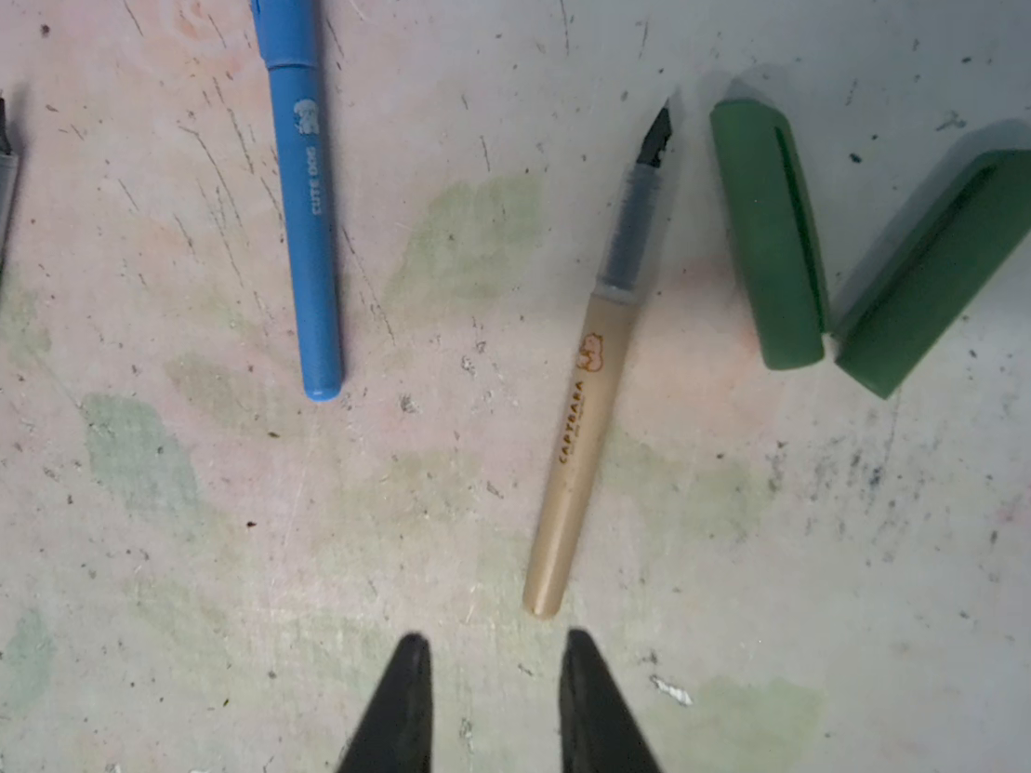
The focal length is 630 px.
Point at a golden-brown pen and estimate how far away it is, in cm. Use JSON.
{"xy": [593, 379], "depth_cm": 15.2}
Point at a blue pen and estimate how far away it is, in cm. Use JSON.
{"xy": [293, 110], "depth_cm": 15.8}
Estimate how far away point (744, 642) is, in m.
0.160
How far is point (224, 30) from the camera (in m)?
0.171
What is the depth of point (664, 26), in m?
0.150
